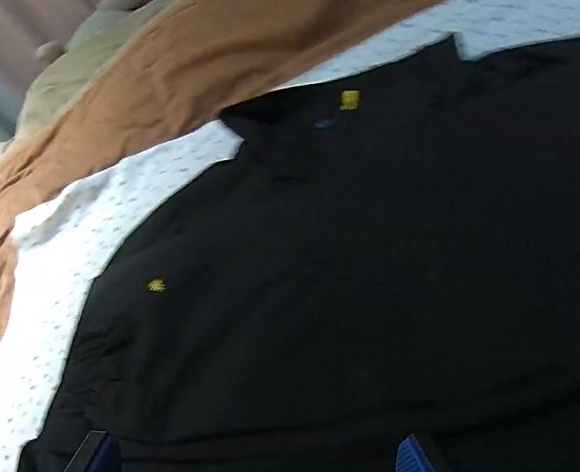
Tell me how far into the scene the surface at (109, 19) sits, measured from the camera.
124.2 cm

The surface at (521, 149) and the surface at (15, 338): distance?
64.7 cm

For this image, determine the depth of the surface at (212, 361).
31.4 cm

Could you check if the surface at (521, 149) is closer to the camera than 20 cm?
no

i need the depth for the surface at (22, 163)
76.3 cm

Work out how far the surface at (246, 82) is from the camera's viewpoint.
60.8 cm

